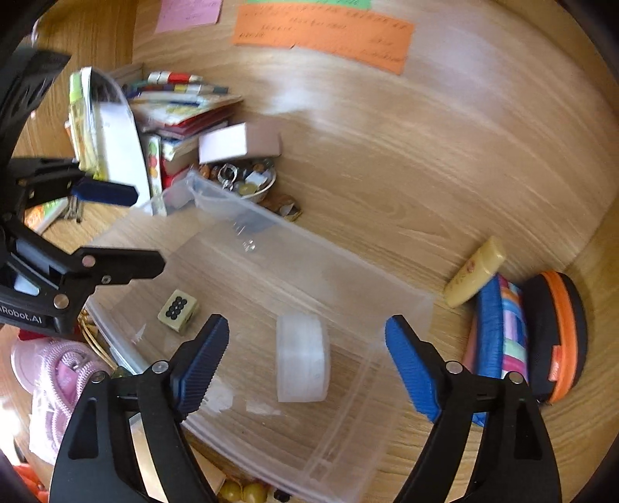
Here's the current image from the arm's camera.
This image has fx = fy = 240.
| camera-to-surface at x=452, y=129 distance | 18.2 centimeters. |
| the surface at x=449, y=276 to the surface at x=219, y=411 straight line | 31.6 centimeters. |
| sensor-to-surface at x=134, y=154 distance | 21.4 centimeters. |
| the surface at x=449, y=276 range from camera | 28.8 centimeters. |
| sensor-to-surface at x=470, y=260 distance | 23.6 centimeters. |
